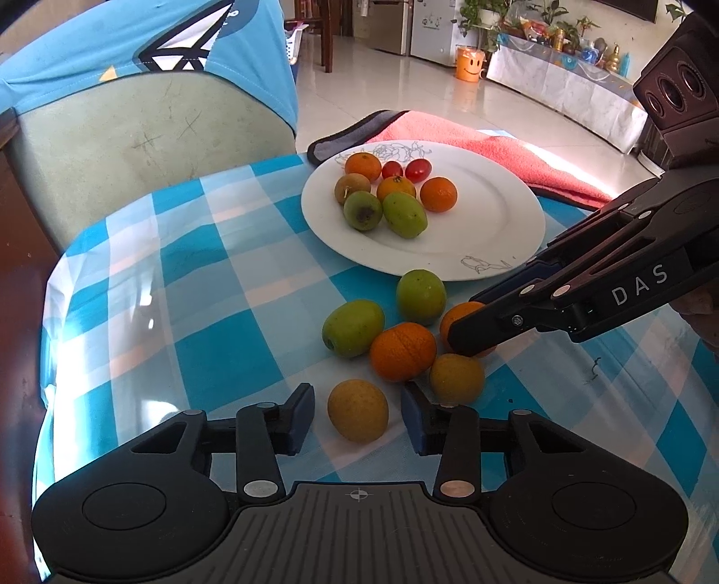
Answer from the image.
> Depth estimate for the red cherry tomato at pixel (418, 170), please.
about 277 millimetres
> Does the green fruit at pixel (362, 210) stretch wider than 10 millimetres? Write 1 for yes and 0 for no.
1
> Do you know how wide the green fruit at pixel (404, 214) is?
about 35 millimetres
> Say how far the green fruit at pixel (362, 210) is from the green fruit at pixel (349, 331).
about 101 millimetres
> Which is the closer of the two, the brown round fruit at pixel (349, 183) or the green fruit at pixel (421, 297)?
the green fruit
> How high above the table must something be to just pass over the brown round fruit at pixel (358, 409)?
about 22 millimetres
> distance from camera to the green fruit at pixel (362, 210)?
about 229 millimetres
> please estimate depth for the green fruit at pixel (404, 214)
about 224 millimetres
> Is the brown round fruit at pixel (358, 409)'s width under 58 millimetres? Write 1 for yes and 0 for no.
1
